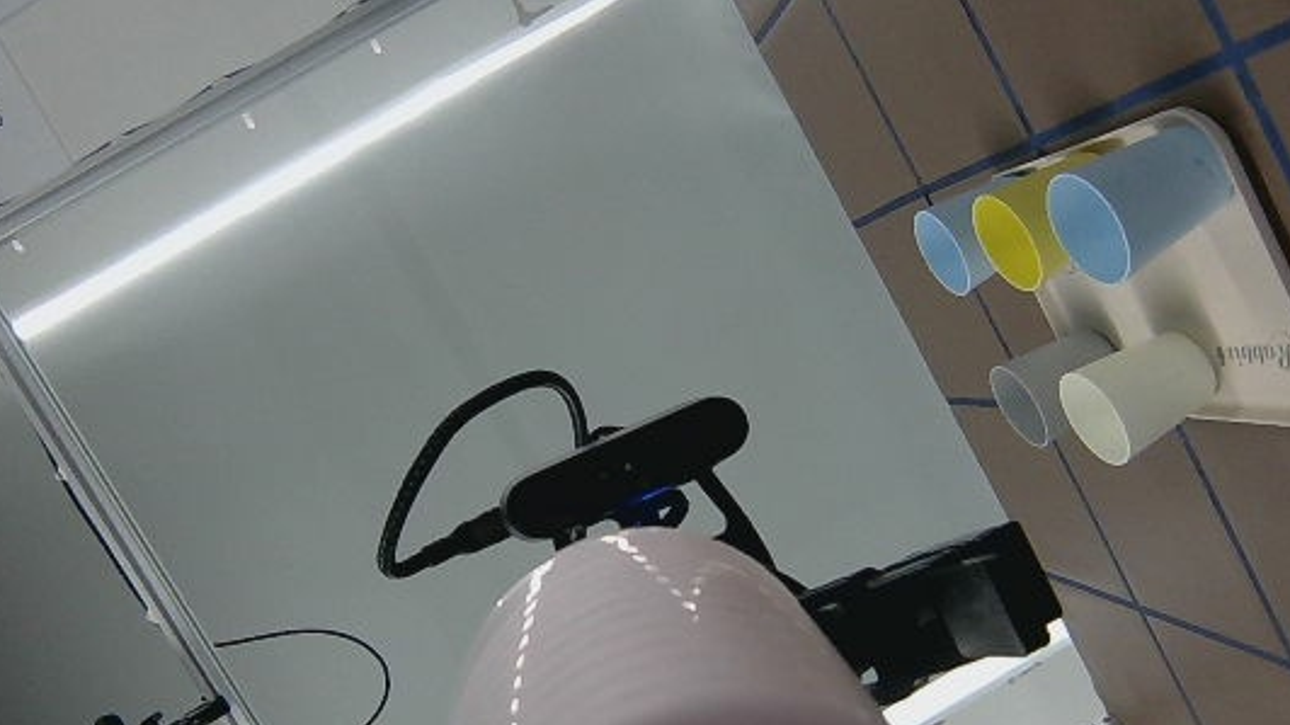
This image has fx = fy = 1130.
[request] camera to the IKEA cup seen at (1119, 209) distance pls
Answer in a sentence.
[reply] The camera is separated from the IKEA cup seen at (1119, 209) by 64.9 centimetres.
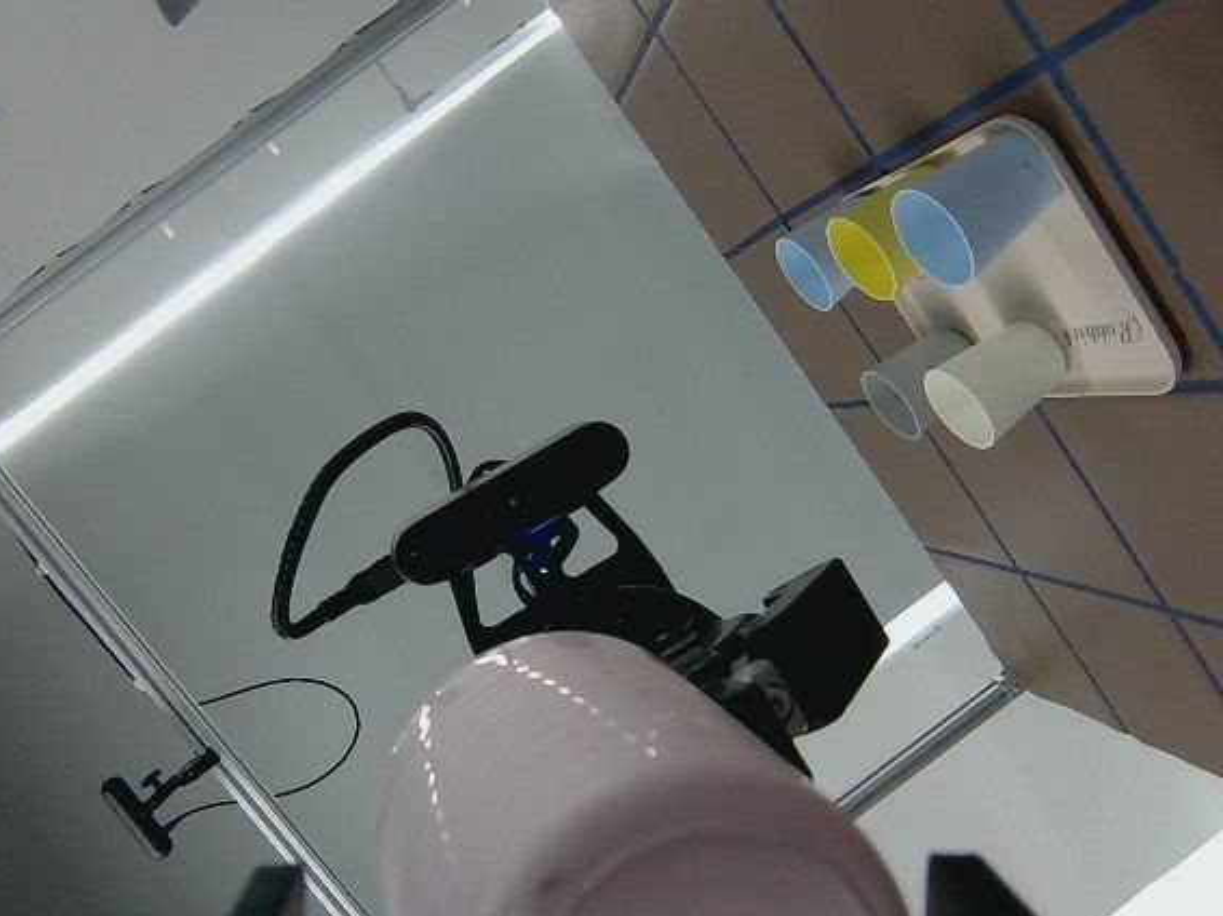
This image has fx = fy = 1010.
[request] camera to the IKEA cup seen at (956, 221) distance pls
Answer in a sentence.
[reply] The camera is separated from the IKEA cup seen at (956, 221) by 62.7 centimetres.
